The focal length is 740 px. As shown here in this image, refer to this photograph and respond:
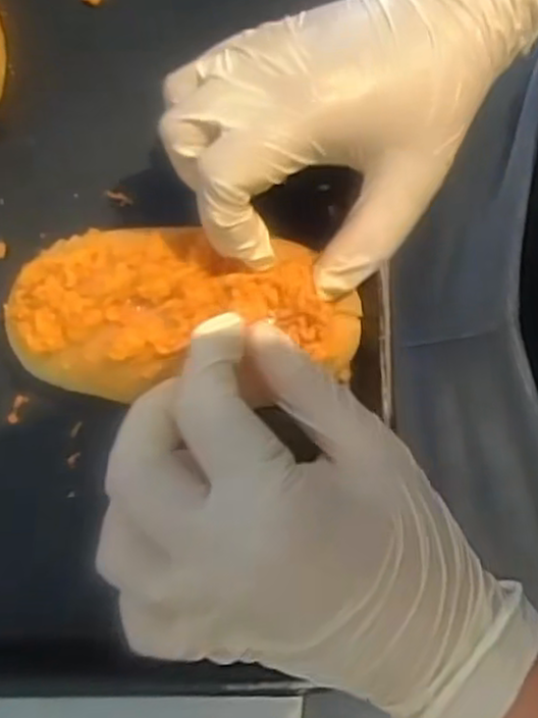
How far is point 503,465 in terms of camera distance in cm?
36.7

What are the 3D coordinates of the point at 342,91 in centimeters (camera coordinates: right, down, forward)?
(2.6, -9.3, 24.2)

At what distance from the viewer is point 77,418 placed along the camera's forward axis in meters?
0.335

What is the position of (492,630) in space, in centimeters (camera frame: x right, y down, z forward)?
(6.9, 8.1, 24.4)

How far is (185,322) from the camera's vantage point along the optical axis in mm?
284

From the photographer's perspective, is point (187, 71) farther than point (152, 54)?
No

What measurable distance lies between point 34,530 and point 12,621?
3.3 centimetres

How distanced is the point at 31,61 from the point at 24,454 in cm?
19.0

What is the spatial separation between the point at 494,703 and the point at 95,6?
346 millimetres

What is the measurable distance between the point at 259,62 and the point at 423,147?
2.63 inches

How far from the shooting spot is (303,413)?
0.263 m

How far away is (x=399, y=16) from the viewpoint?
253 millimetres

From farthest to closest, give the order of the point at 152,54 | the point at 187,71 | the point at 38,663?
1. the point at 152,54
2. the point at 38,663
3. the point at 187,71

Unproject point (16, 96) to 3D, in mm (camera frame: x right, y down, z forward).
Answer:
(-126, -131, 355)

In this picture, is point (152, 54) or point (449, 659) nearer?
point (449, 659)

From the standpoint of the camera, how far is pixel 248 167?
0.242 meters

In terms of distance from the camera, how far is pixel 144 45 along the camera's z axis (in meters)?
0.364

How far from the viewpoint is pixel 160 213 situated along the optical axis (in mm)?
345

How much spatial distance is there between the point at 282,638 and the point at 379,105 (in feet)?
0.571

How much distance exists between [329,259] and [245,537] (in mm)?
107

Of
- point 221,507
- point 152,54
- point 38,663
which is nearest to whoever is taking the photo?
point 221,507

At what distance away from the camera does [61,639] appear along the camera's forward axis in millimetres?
318

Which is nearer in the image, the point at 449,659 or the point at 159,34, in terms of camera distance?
the point at 449,659
